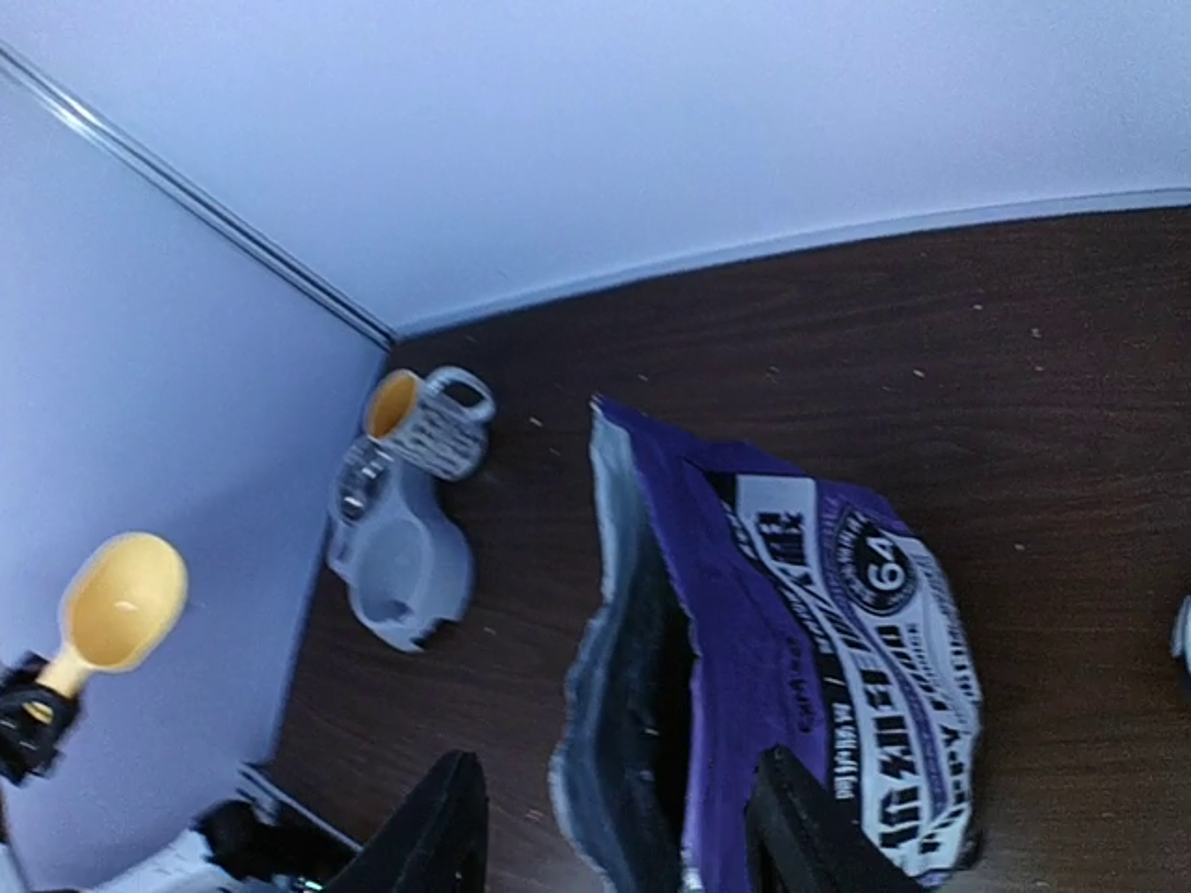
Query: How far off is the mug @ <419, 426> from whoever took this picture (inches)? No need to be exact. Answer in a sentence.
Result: The distance from the camera to the mug @ <419, 426> is 26 inches.
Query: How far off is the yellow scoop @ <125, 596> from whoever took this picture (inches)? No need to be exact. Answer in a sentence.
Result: The distance from the camera to the yellow scoop @ <125, 596> is 12 inches.
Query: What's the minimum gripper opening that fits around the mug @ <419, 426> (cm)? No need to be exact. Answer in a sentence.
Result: For the mug @ <419, 426>, the width is 14 centimeters.
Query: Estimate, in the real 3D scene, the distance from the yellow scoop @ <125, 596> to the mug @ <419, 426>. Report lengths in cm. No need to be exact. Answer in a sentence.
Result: The actual distance between the yellow scoop @ <125, 596> and the mug @ <419, 426> is close to 39 centimeters.
